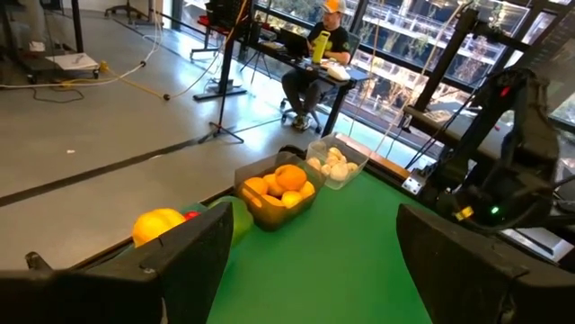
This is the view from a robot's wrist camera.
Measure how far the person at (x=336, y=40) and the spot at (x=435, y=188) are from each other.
approx 207.2 cm
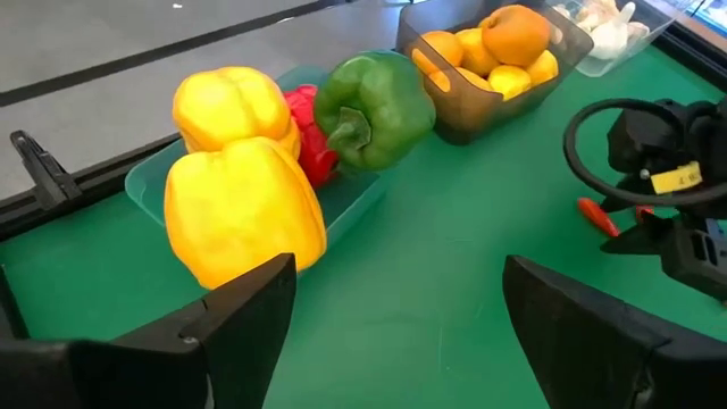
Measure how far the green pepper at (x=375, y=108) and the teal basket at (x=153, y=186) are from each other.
approx 15.5 cm
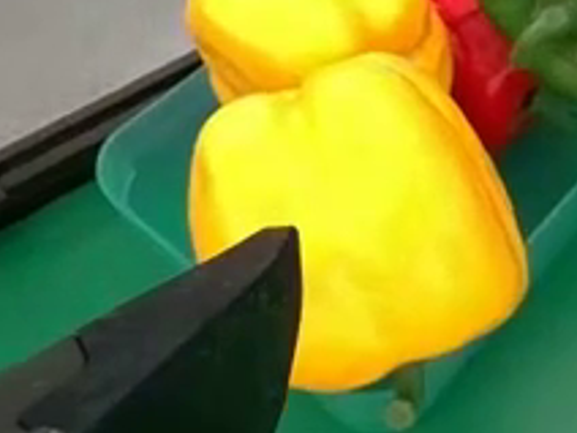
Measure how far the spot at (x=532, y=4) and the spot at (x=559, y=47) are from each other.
approx 1.6 cm
